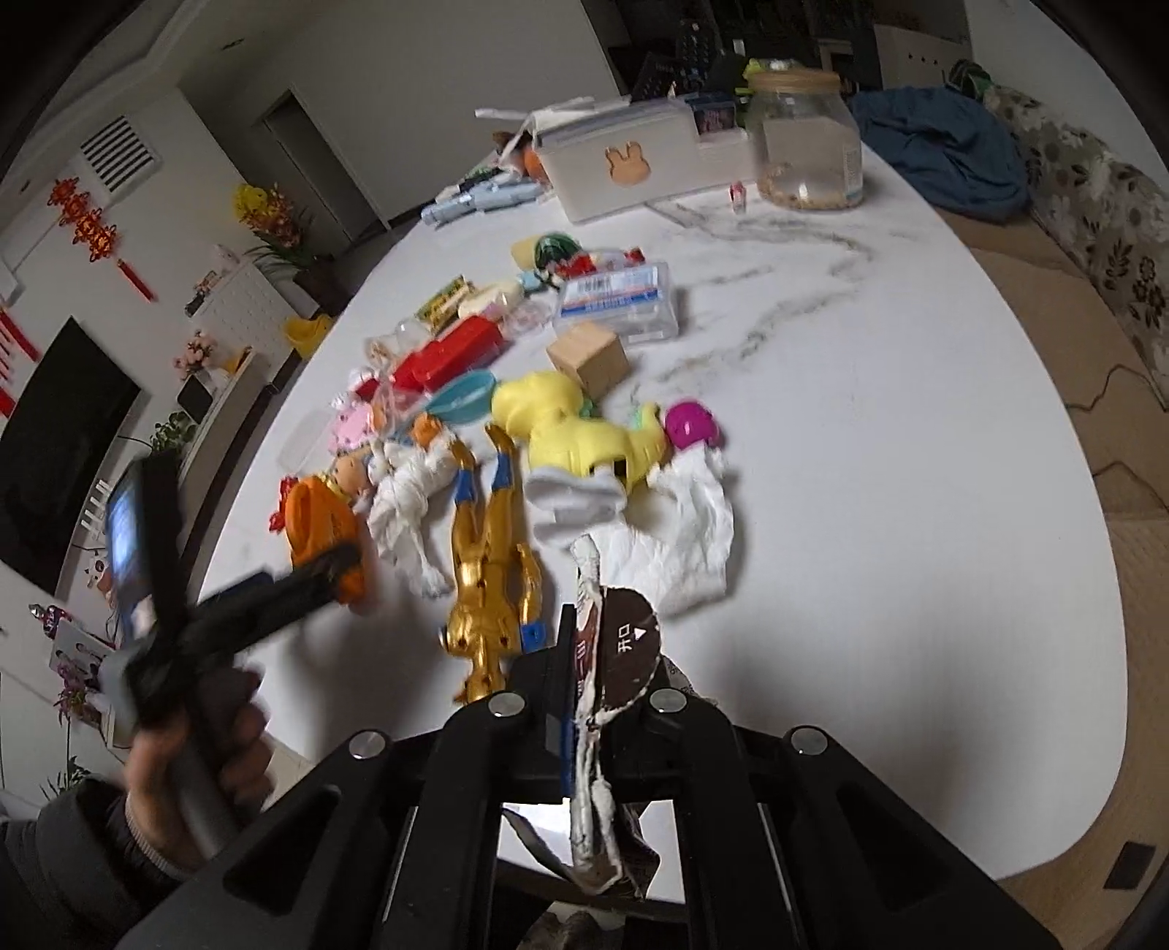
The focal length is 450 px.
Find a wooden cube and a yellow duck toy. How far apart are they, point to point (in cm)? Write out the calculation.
Wooden cube: pixel (590, 354), depth ≈ 26.0 cm
Yellow duck toy: pixel (538, 407), depth ≈ 24.4 cm
Offset in the image plane ≈ 4.7 cm
Depth offset = 26.0 - 24.4 = 1.6 cm
Total distance = √(offset in the image plane² + depth offset²) = √(4.7² + 1.6²) = 5.0 cm
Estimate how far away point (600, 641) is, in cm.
9.4
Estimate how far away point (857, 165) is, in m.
0.281
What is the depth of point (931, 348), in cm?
22.1
